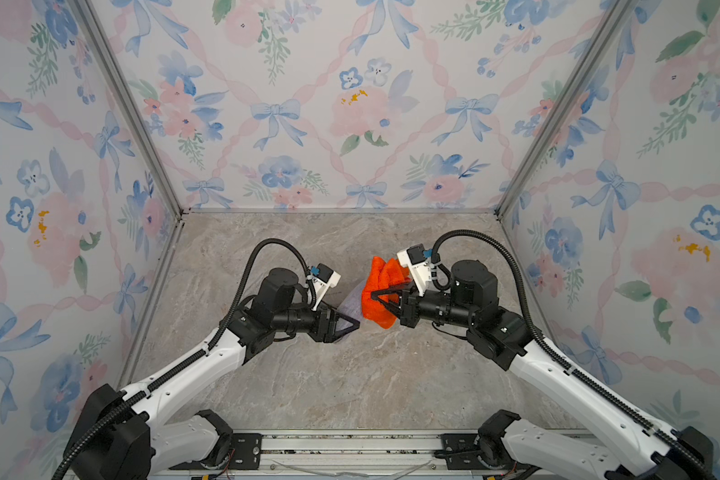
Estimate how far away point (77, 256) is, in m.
0.756
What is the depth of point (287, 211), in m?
1.258
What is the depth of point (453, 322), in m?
0.609
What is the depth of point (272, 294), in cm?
59.6
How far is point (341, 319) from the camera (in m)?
0.758
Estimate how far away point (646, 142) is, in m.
0.713
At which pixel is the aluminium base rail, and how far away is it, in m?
(309, 465), 0.747 m
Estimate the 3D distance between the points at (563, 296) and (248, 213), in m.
1.016
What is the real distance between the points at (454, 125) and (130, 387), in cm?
102.6
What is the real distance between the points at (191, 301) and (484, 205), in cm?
108.0
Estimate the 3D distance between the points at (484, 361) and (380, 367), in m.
0.276
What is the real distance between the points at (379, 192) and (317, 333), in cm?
70.3
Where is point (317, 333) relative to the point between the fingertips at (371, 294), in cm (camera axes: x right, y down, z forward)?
-11.1, 7.0, -4.2
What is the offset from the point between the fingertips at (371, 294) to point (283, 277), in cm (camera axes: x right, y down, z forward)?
-17.2, -4.2, -7.5
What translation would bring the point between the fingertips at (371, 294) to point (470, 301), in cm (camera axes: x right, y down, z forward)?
14.6, -0.7, -13.3
